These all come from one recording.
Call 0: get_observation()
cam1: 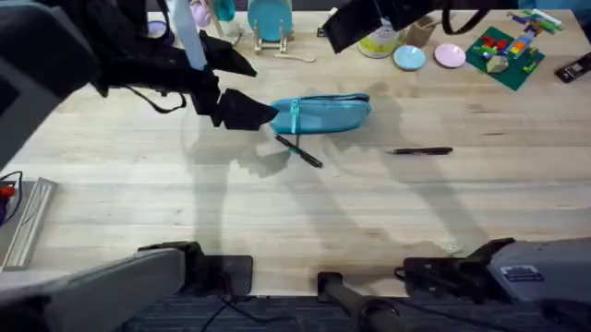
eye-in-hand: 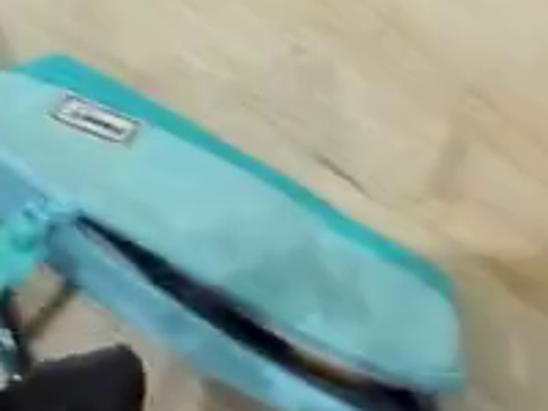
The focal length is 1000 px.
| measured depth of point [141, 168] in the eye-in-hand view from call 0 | 39.5cm |
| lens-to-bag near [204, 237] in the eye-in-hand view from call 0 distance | 36.7cm |
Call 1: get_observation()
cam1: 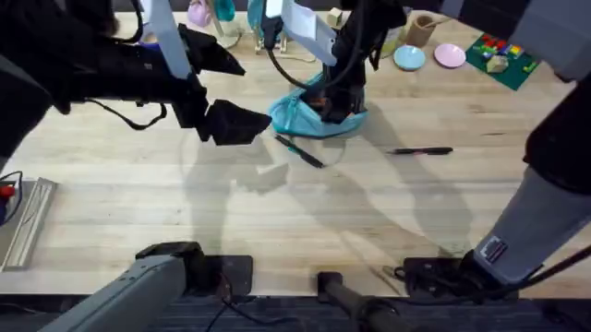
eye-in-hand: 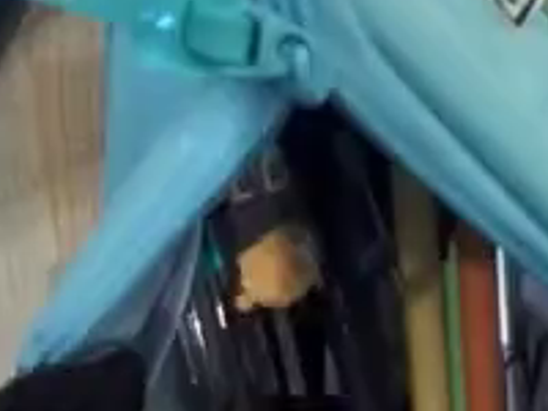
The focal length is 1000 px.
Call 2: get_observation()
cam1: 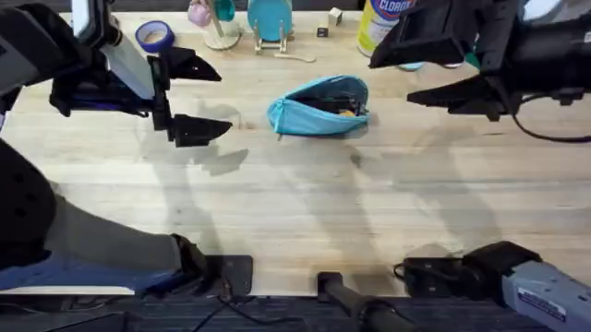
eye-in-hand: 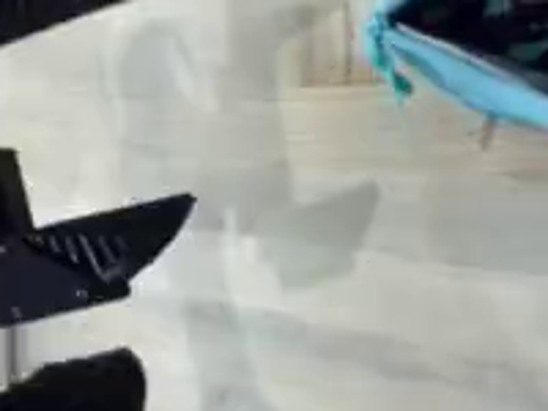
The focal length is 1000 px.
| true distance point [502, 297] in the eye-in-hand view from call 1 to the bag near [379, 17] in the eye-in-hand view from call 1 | 7.7cm |
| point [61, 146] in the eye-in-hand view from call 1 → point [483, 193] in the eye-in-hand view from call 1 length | 12.1cm |
